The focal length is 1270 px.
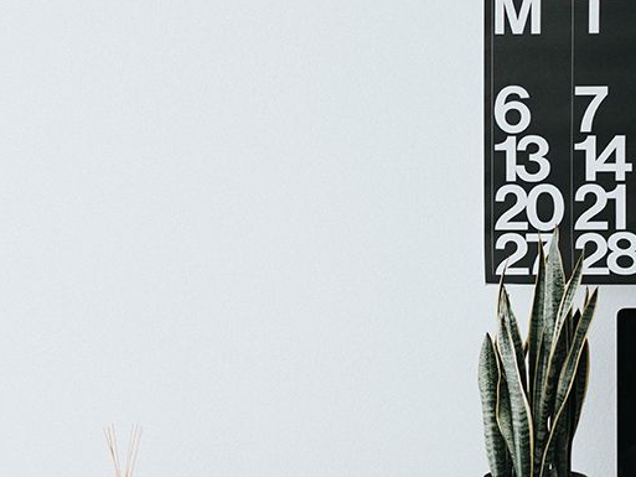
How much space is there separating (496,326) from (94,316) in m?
0.85

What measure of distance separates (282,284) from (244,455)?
0.37 m

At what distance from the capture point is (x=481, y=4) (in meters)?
2.65

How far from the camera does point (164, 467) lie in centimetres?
269

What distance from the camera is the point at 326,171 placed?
8.76 ft

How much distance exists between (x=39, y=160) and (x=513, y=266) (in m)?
1.02

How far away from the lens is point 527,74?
2.61 meters

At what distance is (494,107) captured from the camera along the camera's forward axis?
8.60 ft

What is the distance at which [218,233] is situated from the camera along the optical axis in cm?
268

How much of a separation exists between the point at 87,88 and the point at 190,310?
51cm

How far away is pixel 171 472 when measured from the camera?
2690mm

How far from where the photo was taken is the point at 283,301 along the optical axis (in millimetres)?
2679

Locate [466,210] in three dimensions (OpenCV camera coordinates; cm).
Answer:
(31, -6, 265)

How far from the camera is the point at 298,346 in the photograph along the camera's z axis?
268cm

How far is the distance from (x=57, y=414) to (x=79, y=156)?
21.6 inches

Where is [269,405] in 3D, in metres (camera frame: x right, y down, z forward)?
(-0.10, 0.35, 2.68)

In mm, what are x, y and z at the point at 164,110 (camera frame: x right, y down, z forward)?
(-322, -267, 2686)

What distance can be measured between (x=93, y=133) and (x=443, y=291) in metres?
0.81
